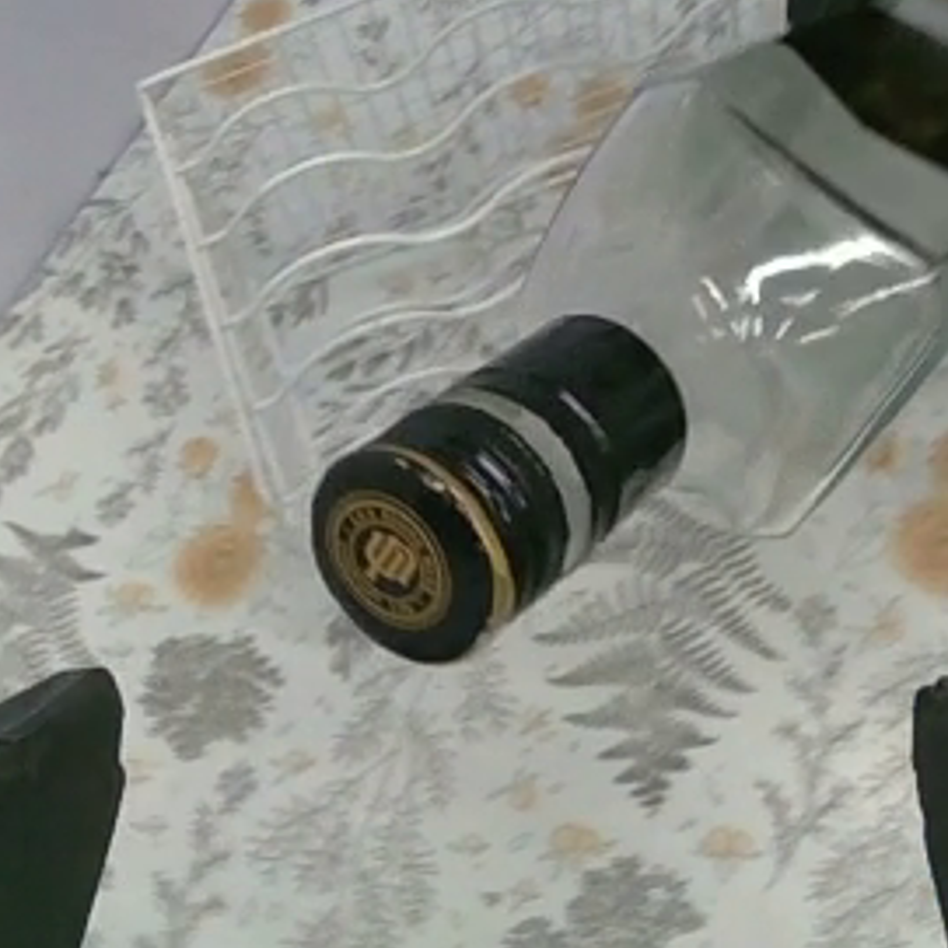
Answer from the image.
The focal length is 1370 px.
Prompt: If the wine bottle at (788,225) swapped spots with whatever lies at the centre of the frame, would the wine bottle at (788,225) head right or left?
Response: Left.

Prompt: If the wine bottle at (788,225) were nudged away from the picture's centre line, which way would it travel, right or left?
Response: Right.

